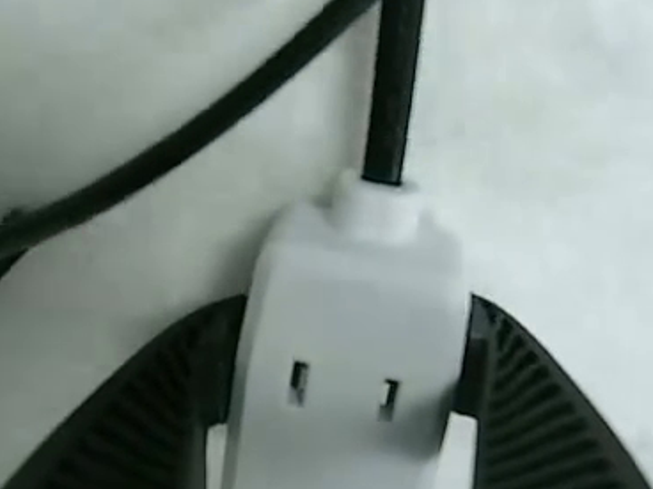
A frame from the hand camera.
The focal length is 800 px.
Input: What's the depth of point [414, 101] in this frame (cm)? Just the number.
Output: 12.3
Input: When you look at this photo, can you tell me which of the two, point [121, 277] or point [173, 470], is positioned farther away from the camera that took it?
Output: point [121, 277]
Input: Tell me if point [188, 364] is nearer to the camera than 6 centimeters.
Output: No.
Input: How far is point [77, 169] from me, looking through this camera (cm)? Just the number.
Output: 12.7
